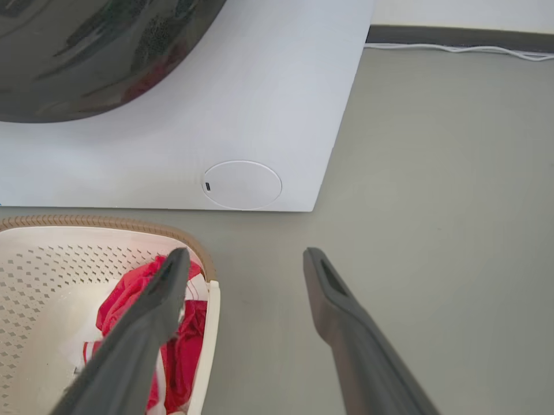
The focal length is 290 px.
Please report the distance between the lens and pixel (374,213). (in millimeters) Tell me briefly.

Depth: 475 millimeters.

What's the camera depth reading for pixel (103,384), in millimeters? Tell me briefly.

Estimated at 53 millimeters.

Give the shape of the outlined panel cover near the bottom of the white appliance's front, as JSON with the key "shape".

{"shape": "oval"}

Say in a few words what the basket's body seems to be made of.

perforated plastic

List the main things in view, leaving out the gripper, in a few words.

white appliance, laundry basket, red and white fabric, white cable

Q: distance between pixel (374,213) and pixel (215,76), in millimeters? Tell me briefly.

Just about 330 millimeters.

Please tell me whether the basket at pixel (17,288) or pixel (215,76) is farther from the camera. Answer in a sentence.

The basket at pixel (17,288) sits farther back.

